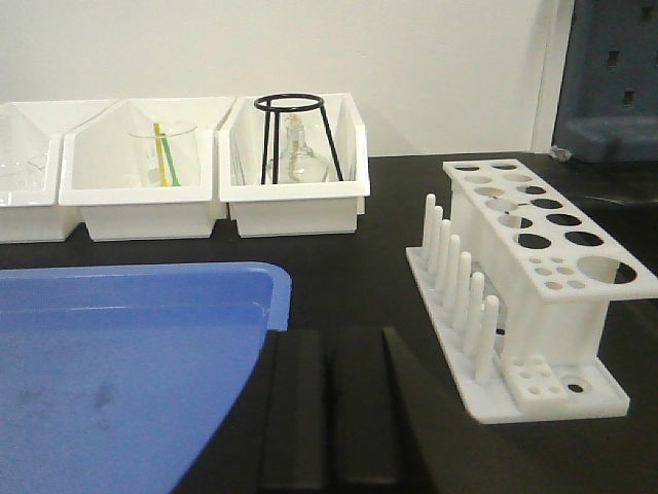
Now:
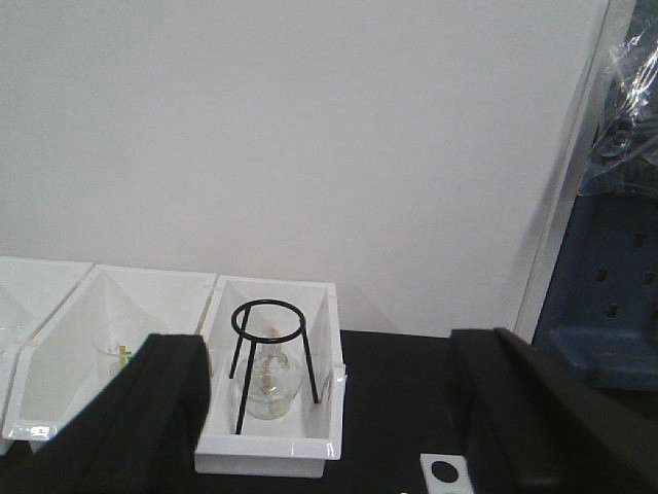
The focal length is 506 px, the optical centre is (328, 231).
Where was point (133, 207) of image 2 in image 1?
[149, 44]
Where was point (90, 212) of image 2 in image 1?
[110, 54]
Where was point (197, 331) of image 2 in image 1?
[225, 125]
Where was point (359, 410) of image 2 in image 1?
[386, 196]
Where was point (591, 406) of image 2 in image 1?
on the gripper
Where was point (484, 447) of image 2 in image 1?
on the gripper
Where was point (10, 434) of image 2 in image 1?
[67, 202]
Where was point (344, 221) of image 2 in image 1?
[353, 35]
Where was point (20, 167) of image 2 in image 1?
[39, 13]
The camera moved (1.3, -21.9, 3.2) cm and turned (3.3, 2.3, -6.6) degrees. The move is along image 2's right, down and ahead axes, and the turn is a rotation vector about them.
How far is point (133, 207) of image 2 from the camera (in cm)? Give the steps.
Same point in image 1: (149, 44)
Lens distortion: small
Without the rotation = (149, 44) rotated by (-3.3, -2.3, 6.6) degrees = (151, 54)
Parallax in y = 54 - 207 = -153 px
Pixels from centre = 54 - 231 = -177 px
Depth = (focal length · move down - pixels from centre · move ahead) / parallax = (506 · (-21.9) - (-177) · 3.2) / (-153) = (-11081.4 - (-566.4)) / (-153) = -10515 / (-153) = 68.7 cm
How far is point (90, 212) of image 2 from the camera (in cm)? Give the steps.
Same point in image 1: (110, 54)
Lens distortion: small
Without the rotation = (110, 54) rotated by (-3.3, -2.3, 6.6) degrees = (110, 59)
Parallax in y = 59 - 212 = -153 px
Pixels from centre = 59 - 231 = -172 px
Depth = (focal length · move down - pixels from centre · move ahead) / parallax = (506 · (-21.9) - (-172) · 3.2) / (-153) = (-11081.4 - (-550.4)) / (-153) = -10531 / (-153) = 68.8 cm
